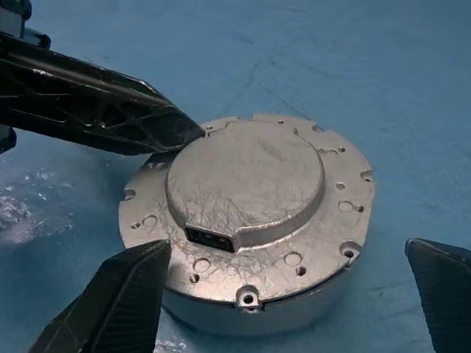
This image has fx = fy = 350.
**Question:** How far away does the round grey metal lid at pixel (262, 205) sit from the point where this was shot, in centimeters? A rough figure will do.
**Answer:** roughly 11 cm

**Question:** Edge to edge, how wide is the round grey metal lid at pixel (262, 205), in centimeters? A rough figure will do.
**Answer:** roughly 9 cm

